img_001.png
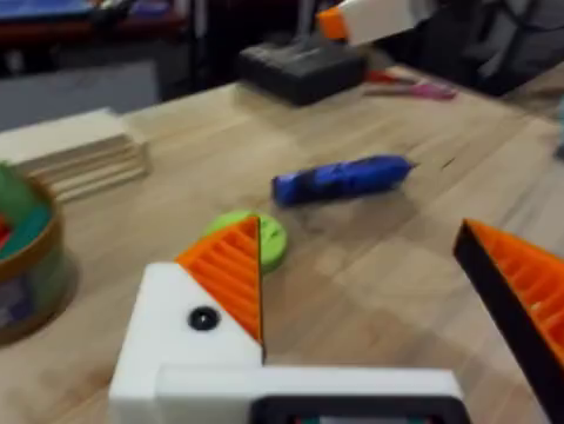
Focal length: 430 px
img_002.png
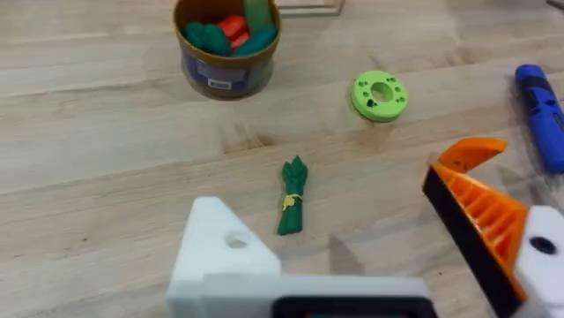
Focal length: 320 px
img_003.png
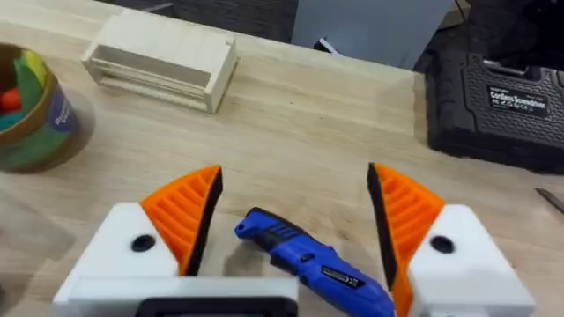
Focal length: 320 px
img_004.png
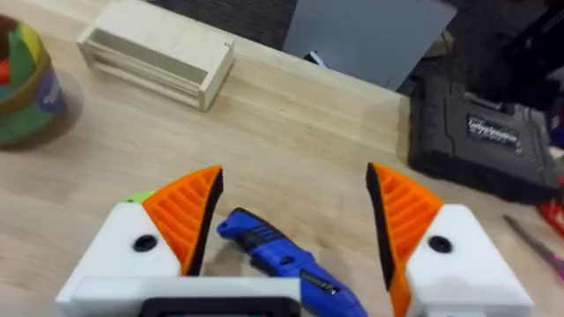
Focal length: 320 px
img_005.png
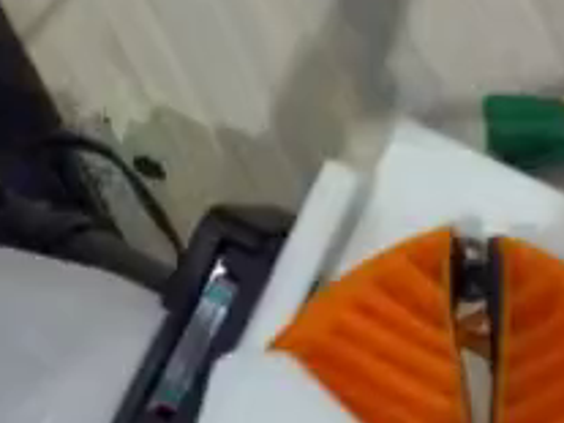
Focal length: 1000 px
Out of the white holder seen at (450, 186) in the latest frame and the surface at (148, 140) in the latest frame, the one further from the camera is the surface at (148, 140) in the latest frame.
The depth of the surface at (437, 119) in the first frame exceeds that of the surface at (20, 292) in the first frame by 50 cm.
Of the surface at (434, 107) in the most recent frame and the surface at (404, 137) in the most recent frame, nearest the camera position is the surface at (404, 137) in the most recent frame.
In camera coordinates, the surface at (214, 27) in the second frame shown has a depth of 42 cm.
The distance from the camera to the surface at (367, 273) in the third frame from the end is 40 cm.
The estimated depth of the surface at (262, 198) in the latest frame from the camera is 41 cm.
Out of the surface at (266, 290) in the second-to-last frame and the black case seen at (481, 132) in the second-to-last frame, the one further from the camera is the black case seen at (481, 132) in the second-to-last frame.
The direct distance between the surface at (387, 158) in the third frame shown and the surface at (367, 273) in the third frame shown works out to 17 cm.
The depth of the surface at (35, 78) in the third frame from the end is 36 cm.
